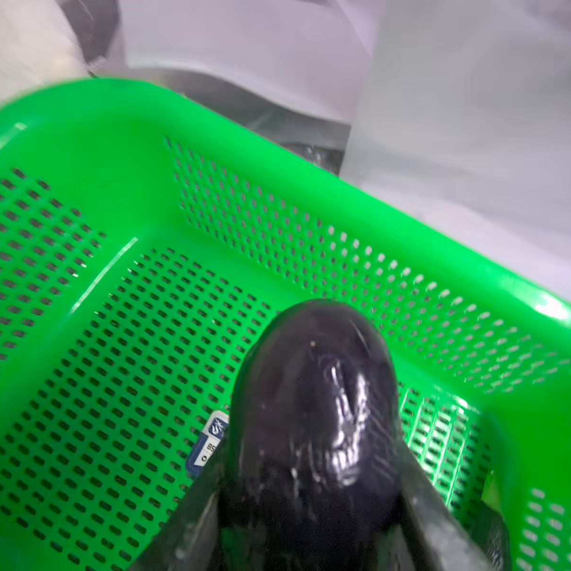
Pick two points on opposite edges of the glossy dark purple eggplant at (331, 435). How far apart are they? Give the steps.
True size ≈ 3.7 cm
Endpoints: (227, 431), (401, 439)
Apparent size = √((401 - 227)² + (439 - 431)²) = 174 px
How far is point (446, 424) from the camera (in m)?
0.220
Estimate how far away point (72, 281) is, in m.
0.214
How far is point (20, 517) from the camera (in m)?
0.177
